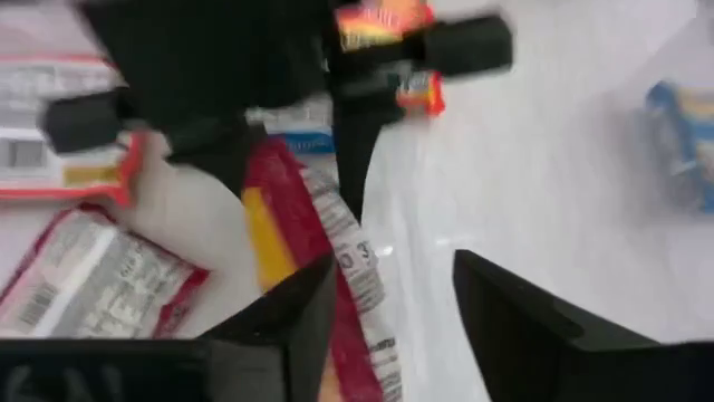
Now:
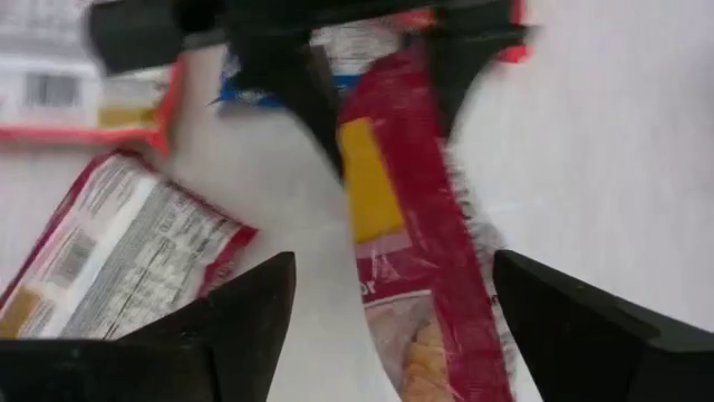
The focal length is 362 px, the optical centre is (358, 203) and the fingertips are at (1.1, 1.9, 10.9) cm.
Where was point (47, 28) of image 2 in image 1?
[20, 100]
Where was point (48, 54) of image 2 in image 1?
[19, 122]
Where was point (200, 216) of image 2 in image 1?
[157, 260]
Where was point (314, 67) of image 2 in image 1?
[242, 141]
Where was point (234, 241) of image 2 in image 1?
[189, 282]
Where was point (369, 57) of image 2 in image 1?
[314, 118]
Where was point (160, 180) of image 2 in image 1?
[120, 230]
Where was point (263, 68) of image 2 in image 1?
[190, 149]
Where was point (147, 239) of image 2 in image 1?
[108, 284]
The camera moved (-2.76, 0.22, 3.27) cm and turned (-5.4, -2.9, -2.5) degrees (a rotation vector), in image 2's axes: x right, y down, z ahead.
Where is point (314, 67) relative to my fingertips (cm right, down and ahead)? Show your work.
Match in image 1: (242, 141)
Lens distortion: small
Corrected for the turn = (242, 141) rotated by (5.4, 2.9, 2.5) degrees = (263, 102)
Shift in x = 263 - 314 = -51 px
Pixels from centre = 263 - 358 = -95 px
Depth = (focal length * move right - pixels from centre * move ahead) / shift = (362 * (-2.76) - (-95) * 3.27) / (-51) = (-999.12 - (-310.65)) / (-51) = -688.47 / (-51) = 13.5 cm
Right of the camera = (x - centre x) * depth / focal length = (314 - 358) * 13.5 / 362 = -1.6 cm
Down from the camera = (y - centre y) * depth / focal length = (67 - 203) * 13.5 / 362 = -5.1 cm
From the fingertips = (right, down, depth) - fingertips = (-1.6, -5.1, 13.5) - (1.1, 1.9, 10.9) = (-2.7, -7.0, 2.6) cm
Would closing now pinch that exact spot? no
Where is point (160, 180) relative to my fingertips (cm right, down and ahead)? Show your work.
Match in image 1: (120, 230)
Lens distortion: small
Corrected for the turn = (120, 230) rotated by (5.4, 2.9, 2.5) degrees = (146, 186)
Shift in x = 146 - 160 = -14 px
Pixels from centre = 146 - 358 = -212 px
Depth = (focal length * move right - pixels from centre * move ahead) / shift = (362 * (-2.76) - (-212) * 3.27) / (-14) = (-999.12 - (-693.24)) / (-14) = -305.88 / (-14) = 21.8 cm
Right of the camera = (x - centre x) * depth / focal length = (160 - 358) * 21.8 / 362 = -11.9 cm
Down from the camera = (y - centre y) * depth / focal length = (180 - 203) * 21.8 / 362 = -1.4 cm
From the fingertips = (right, down, depth) - fingertips = (-11.9, -1.4, 21.8) - (1.1, 1.9, 10.9) = (-13.0, -3.3, 10.9) cm
Would closing now pinch that exact spot? no
